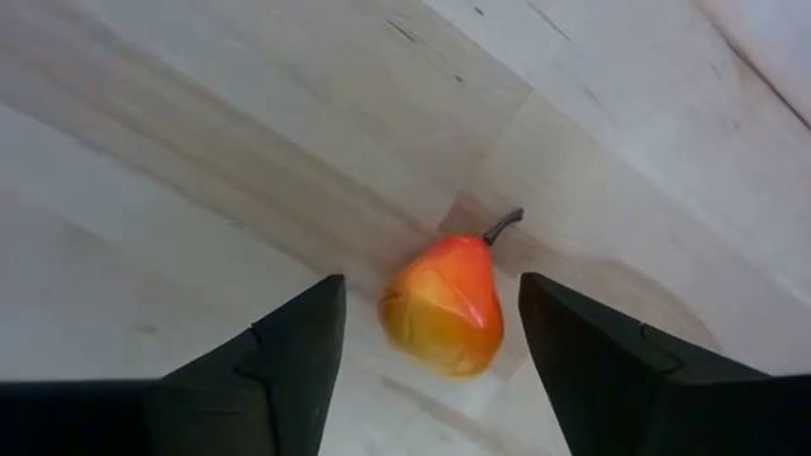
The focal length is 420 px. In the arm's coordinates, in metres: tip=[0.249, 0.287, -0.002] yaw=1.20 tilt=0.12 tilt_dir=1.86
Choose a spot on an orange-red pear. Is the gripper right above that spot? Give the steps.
Orange-red pear: at (442, 304)
Going straight down, the gripper lands at: (444, 295)
Error right in the image: about -0.005 m
Error up in the image: about 0.007 m (measured parallel to the ground, though from here the point appears below the landing spot)
Image right, in the arm's axes = (cos(yaw), sin(yaw)) = (cos(1.20), sin(1.20)) = (0.362, 0.932)
Image up, in the arm's axes = (-sin(yaw), cos(yaw)) = (-0.932, 0.362)
Move = error right * image right + error up * image up = -0.005 * (0.362, 0.932) + 0.007 * (-0.932, 0.362) = (-0.008, -0.002) m
New position = tip + move = (0.249, 0.287) + (-0.008, -0.002) = (0.241, 0.285) m
Distance to move = sqrt((-0.008)^2 + (-0.002)^2) = 0.008 m
Lined up (within 0.02 m)? 0.008 < 0.02, so yes
